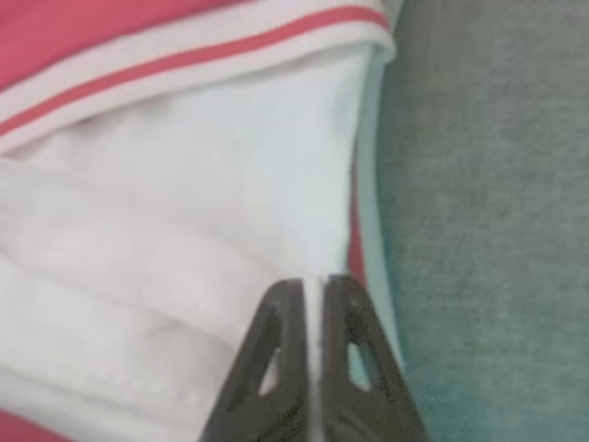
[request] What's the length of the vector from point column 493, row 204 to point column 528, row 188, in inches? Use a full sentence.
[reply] Going straight from point column 493, row 204 to point column 528, row 188 covers 0.3 in.
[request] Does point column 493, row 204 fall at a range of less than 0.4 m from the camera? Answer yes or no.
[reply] yes
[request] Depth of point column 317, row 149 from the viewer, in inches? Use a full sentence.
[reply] From the viewpoint of this photo, point column 317, row 149 is 5.8 in away.
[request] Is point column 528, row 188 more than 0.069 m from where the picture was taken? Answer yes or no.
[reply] yes
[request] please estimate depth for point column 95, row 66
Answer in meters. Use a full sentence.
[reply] The z-distance from the camera to point column 95, row 66 is 0.182 m.
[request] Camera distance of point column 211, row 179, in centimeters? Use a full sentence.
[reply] Seen from the camera, point column 211, row 179 lies at a depth of 15.9 cm.
